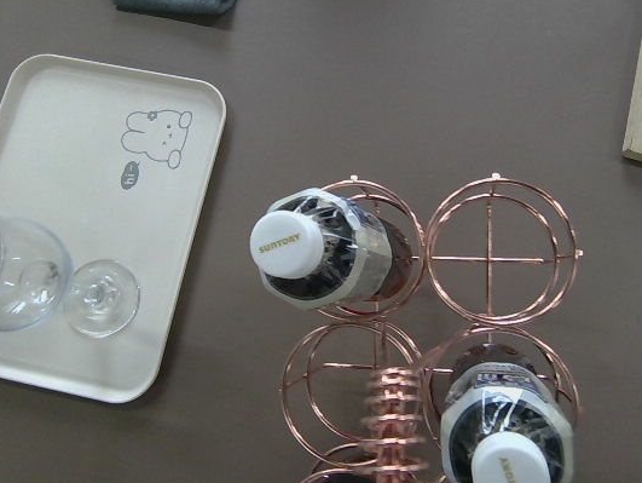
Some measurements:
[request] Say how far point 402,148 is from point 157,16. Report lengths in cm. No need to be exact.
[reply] approximately 29 centimetres
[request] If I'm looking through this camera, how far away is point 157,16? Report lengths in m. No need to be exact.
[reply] approximately 0.59 metres
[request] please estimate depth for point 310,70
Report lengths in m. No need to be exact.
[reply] approximately 0.57 metres
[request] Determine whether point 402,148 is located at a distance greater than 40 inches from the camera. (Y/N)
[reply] N
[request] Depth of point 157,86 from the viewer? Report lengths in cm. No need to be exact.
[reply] approximately 57 centimetres
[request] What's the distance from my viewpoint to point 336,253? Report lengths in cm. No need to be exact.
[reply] approximately 27 centimetres
